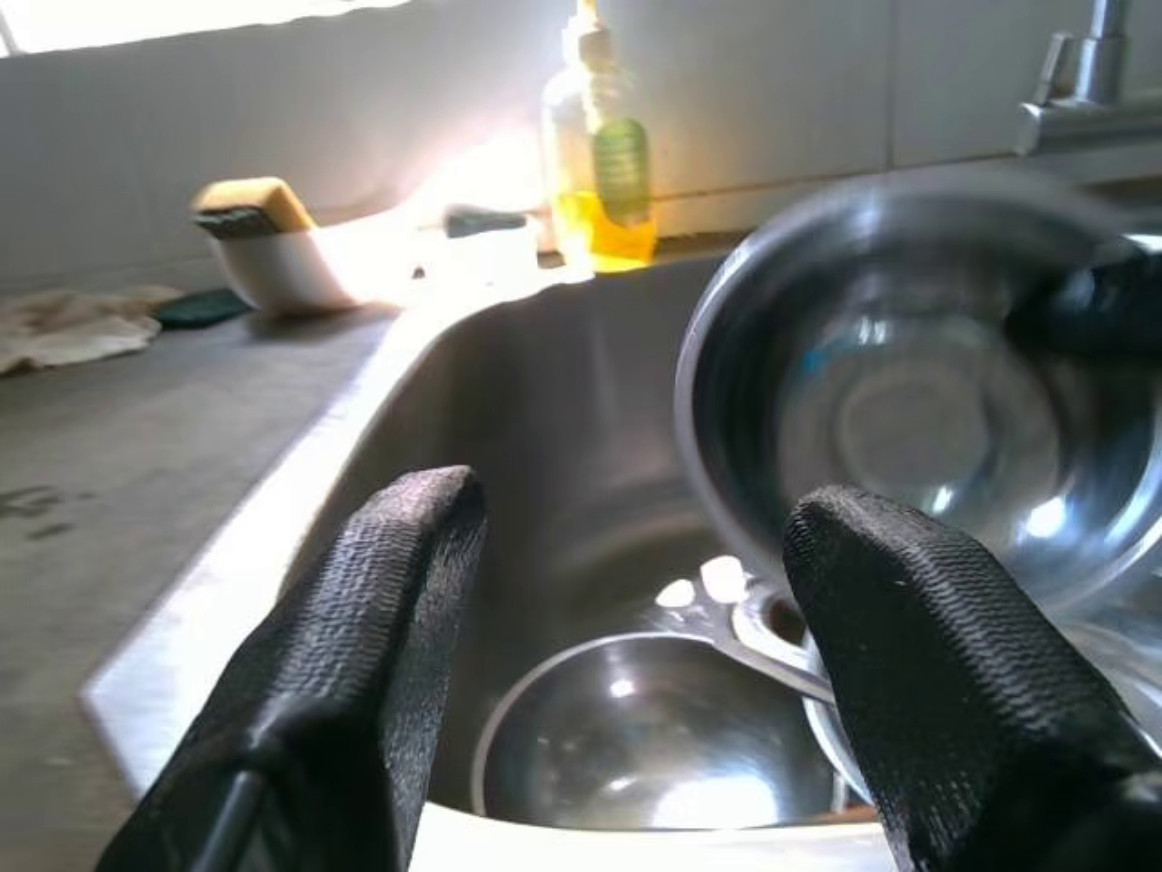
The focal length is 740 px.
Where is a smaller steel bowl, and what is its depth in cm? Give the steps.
Position in the image: (636, 754)
Edge pixels: (496, 734), (810, 734)
Size in the image = 810 − 496 = 314 px
Physical size ≈ 13.4 cm
Distance from the camera = focal length × physical size ÷ size in the image = 740 × 13.4 ÷ 314 = 31.6 cm
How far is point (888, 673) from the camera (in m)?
0.07
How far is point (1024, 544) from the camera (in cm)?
19.3
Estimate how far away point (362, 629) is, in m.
0.06
